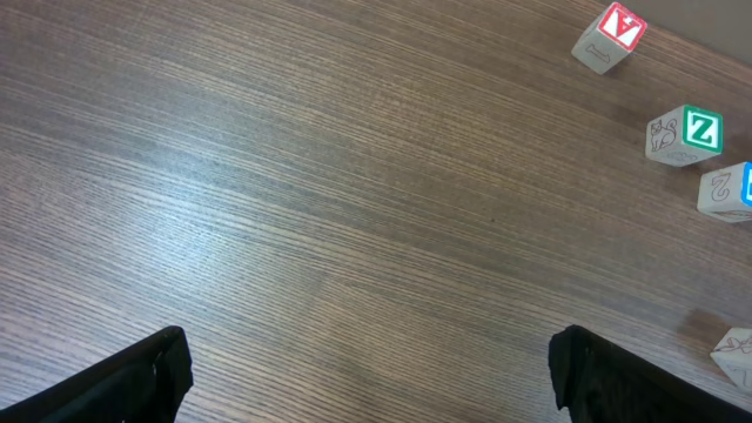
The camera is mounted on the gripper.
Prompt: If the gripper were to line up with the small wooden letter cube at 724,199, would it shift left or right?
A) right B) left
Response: A) right

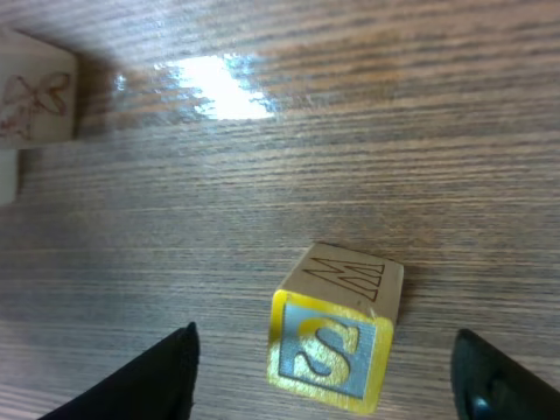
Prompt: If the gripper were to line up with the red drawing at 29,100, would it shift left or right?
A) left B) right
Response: A) left

